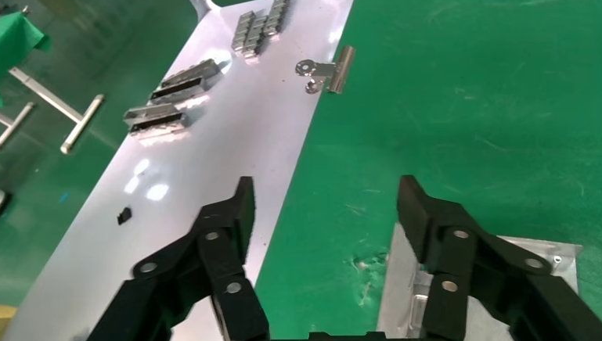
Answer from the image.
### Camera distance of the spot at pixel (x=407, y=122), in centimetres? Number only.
31.1

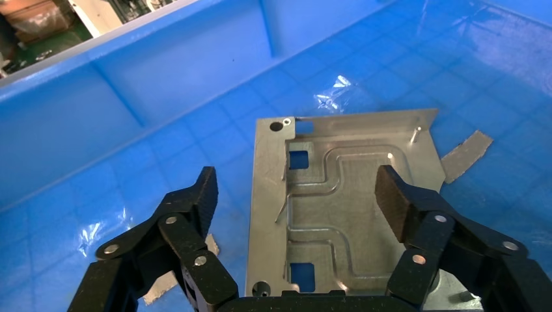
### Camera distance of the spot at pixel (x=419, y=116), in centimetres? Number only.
20.1

